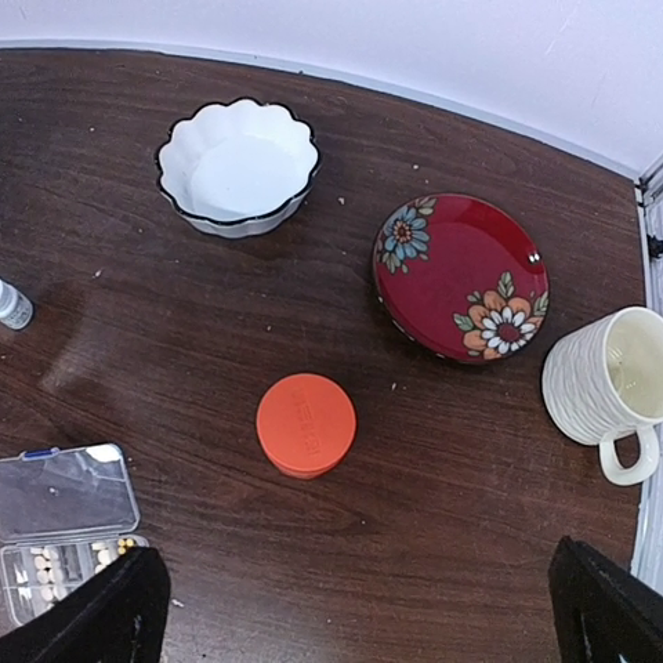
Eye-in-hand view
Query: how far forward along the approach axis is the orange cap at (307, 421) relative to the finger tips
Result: approx. 13.5 cm
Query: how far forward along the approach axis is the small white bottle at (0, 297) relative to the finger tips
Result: approx. 21.4 cm
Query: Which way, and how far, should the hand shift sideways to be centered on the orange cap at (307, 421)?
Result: left: 2.5 cm
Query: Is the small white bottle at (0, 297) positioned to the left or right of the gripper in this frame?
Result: left
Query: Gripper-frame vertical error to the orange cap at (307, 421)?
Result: down: 5.2 cm
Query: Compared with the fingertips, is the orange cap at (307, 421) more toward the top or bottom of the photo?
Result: top
